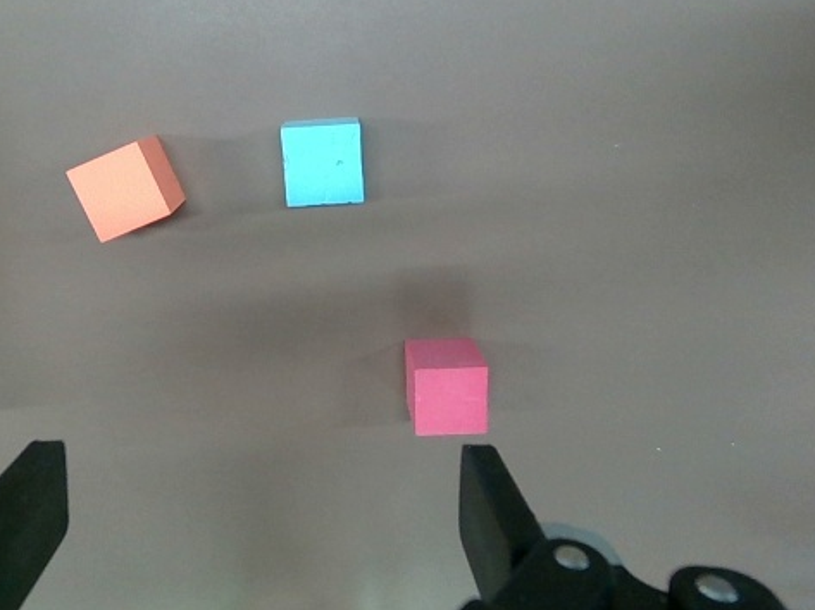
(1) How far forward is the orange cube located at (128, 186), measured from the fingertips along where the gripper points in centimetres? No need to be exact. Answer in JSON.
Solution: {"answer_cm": 34}
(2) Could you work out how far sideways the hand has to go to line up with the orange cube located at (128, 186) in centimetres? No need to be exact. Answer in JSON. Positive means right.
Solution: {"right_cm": -12}
